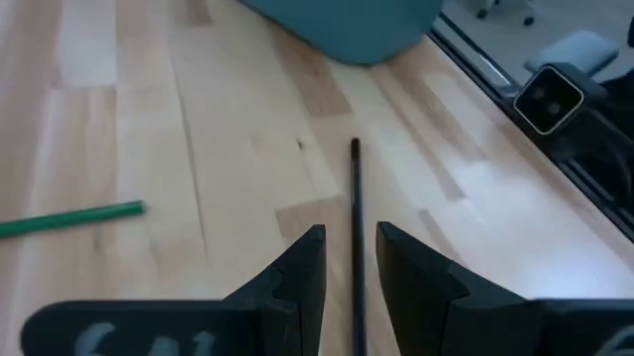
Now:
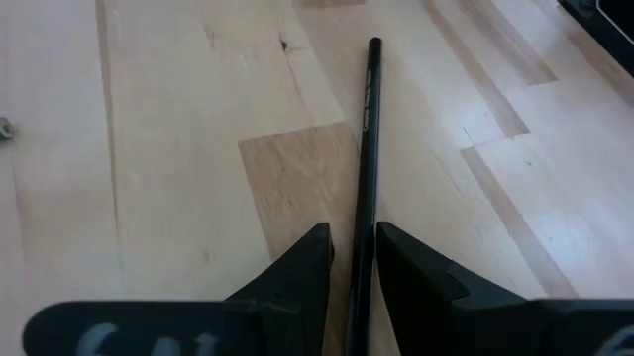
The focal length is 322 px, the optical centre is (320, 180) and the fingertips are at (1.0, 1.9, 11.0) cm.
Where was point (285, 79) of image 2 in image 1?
[301, 167]
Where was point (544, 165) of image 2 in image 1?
[475, 220]
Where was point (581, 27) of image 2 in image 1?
[508, 119]
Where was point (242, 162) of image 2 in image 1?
[277, 223]
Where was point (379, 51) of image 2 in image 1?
[358, 148]
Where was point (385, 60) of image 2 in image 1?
[363, 154]
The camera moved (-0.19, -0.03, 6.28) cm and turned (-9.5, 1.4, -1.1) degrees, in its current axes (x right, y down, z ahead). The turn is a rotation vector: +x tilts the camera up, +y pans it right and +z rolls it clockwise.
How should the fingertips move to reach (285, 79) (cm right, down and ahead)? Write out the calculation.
Same point in image 1: (301, 167)
Lens distortion: small
Corrected for the turn = (301, 167) rotated by (9.5, -1.4, 1.1) degrees = (293, 112)
Parallax in y = 112 - 79 = 33 px
Pixels from centre = 112 - 180 = -68 px
Depth = (focal length * move down - pixels from centre * move ahead) / parallax = (322 * (-0.03) - (-68) * 6.28) / 33 = (-9.66 - (-427.04)) / 33 = 417.38 / 33 = 12.6 cm
Right of the camera = (x - centre x) * depth / focal length = (285 - 320) * 12.6 / 322 = -1.4 cm
Down from the camera = (y - centre y) * depth / focal length = (79 - 180) * 12.6 / 322 = -4.0 cm
From the fingertips = (right, down, depth) - fingertips = (-1.4, -4.0, 12.6) - (1.0, 1.9, 11.0) = (-2.4, -5.9, 1.6) cm
Would the fingertips close on that exact spot? no
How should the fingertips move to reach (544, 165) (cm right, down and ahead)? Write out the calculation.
Same point in image 1: (475, 220)
Lens distortion: small
Corrected for the turn = (475, 220) rotated by (9.5, -1.4, 1.1) degrees = (464, 169)
Parallax in x = 464 - 544 = -80 px
Pixels from centre = 464 - 320 = 144 px
Depth = (focal length * move right - pixels from centre * move ahead) / parallax = (322 * (-0.19) - 144 * 6.28) / (-80) = (-61.18 - 904.32) / (-80) = -965.5 / (-80) = 12.1 cm
Right of the camera = (x - centre x) * depth / focal length = (544 - 320) * 12.1 / 322 = 8.4 cm
Down from the camera = (y - centre y) * depth / focal length = (165 - 180) * 12.1 / 322 = -0.6 cm
From the fingertips = (right, down, depth) - fingertips = (8.4, -0.6, 12.1) - (1.0, 1.9, 11.0) = (7.4, -2.5, 1.1) cm
Would the fingertips close on that exact spot? no
